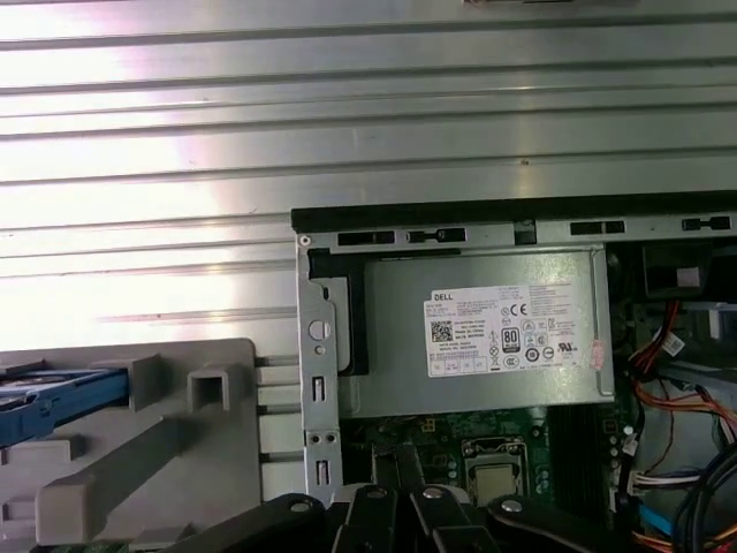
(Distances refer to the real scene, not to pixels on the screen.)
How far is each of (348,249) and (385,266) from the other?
21 mm

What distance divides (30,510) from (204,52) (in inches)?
15.67

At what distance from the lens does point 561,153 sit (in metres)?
0.39

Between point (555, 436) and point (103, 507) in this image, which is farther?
point (555, 436)

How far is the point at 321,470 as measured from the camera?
205 millimetres

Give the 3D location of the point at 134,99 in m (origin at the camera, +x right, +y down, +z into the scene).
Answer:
(-0.199, -0.155, 0.383)

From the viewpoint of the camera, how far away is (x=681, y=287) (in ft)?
0.76

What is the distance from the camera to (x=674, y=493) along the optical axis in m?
0.33

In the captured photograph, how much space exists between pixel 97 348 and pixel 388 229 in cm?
29.2

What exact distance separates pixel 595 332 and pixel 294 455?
0.852 ft

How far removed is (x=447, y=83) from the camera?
0.39 m

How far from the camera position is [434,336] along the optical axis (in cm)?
22.3

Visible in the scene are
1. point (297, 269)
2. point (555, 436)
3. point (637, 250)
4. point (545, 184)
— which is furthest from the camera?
point (545, 184)

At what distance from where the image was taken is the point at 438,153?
0.39m

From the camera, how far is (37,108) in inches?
15.00

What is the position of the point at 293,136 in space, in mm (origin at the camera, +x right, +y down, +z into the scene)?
(-64, -123, 385)

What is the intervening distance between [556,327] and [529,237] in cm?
4.7

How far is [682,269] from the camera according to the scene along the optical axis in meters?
0.23

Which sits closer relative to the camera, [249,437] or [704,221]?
[704,221]

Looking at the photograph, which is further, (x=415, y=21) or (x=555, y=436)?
(x=415, y=21)

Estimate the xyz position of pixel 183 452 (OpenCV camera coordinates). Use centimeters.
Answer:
(-15.1, 13.8, 36.7)

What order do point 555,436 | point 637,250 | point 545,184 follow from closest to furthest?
point 637,250 → point 555,436 → point 545,184

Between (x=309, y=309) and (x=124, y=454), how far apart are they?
0.18 metres
